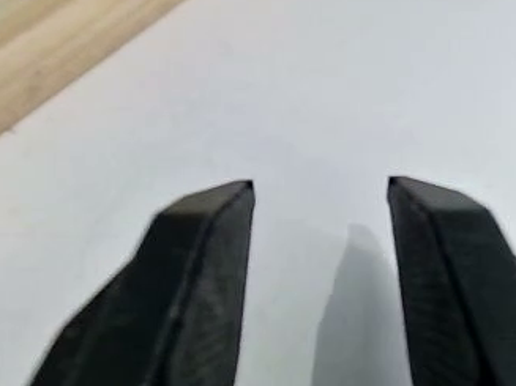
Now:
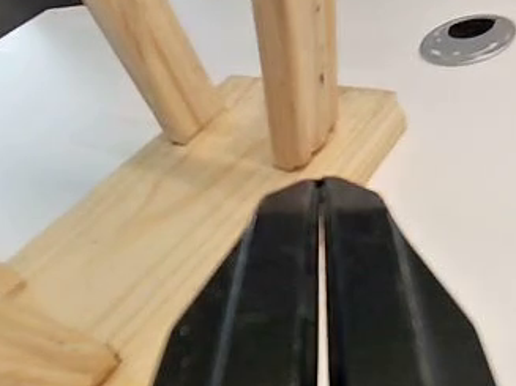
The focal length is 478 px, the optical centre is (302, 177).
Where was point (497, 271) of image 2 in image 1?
[416, 1]
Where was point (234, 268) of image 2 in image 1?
on the gripper
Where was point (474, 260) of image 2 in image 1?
out of view
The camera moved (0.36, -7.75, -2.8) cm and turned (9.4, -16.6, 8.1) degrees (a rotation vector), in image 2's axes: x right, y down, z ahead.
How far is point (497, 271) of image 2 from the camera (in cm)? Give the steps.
In image 1: (416, 1)
Lens distortion: small
With the camera's turn undone = (416, 1) rotated by (-9.4, 16.6, -8.1) degrees = (544, 47)
Disparity in y = 47 - 271 = -224 px
Pixels from centre = 47 - 177 = -130 px
Depth = (focal length * move down - pixels from centre * move ahead) / disparity = (478 * (-7.75) - (-130) * (-2.8)) / (-224) = (-3704.5 - 364) / (-224) = -4068.5 / (-224) = 18.2 cm
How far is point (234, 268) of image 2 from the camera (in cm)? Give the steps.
In image 1: it moves with the camera, so can't triangulate
Estimated depth: about 7.1 cm
